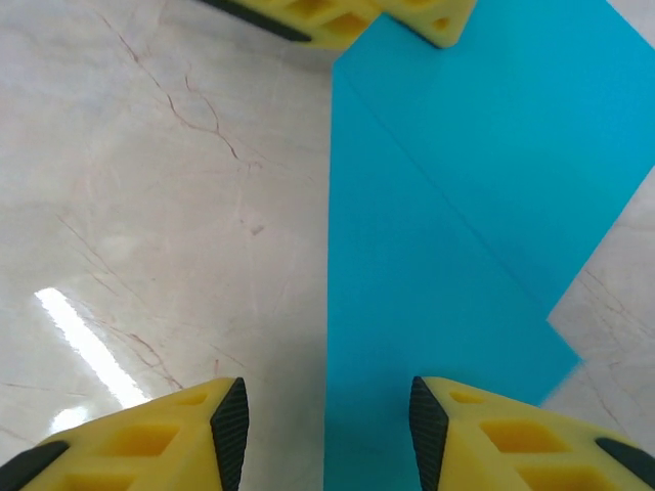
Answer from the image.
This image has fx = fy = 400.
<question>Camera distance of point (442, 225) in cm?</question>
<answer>Estimated at 13.1 centimetres.</answer>
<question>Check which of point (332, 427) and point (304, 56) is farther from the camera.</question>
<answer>Point (304, 56), I'd say.</answer>
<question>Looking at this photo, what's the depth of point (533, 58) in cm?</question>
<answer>Around 14.0 centimetres.</answer>
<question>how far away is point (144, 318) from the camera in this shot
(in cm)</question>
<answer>About 12.4 centimetres from the camera.</answer>
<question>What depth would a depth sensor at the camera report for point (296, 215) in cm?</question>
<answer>13.3 centimetres from the camera.</answer>
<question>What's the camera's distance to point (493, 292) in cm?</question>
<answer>That's 12.9 centimetres.</answer>
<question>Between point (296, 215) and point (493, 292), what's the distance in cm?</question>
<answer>Roughly 6.9 centimetres.</answer>
